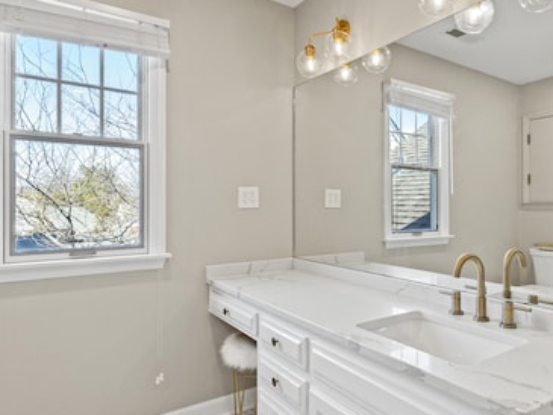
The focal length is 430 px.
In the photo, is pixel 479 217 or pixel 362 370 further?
pixel 479 217

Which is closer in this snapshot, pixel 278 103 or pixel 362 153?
pixel 362 153

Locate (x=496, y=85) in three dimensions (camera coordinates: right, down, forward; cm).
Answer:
(84, -46, 153)

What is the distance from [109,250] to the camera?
2424 mm

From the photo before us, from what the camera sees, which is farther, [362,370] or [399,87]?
[399,87]

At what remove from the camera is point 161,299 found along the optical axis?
249 centimetres

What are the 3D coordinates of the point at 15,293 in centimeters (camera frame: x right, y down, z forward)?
(-115, 39, 222)

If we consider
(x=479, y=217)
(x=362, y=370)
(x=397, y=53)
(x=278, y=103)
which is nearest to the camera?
(x=362, y=370)

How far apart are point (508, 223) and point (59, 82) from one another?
2.16m

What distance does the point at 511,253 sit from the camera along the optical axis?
1410 millimetres

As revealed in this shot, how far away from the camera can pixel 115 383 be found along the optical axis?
2.41m

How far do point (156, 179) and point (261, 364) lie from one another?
3.68 ft

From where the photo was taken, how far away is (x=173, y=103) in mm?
2493

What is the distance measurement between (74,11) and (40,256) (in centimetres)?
118

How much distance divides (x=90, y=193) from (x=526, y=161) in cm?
204

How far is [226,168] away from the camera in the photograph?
2635 mm

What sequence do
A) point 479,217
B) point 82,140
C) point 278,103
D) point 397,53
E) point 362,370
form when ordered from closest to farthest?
point 362,370
point 479,217
point 397,53
point 82,140
point 278,103

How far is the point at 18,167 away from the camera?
2.24 metres

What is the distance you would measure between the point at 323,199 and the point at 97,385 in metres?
1.50

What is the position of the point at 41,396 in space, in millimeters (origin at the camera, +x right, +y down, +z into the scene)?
(-1063, 880, 2264)

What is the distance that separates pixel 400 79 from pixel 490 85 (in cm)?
52

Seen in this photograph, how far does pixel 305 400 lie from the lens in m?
1.61

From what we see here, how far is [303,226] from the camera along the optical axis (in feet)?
9.01
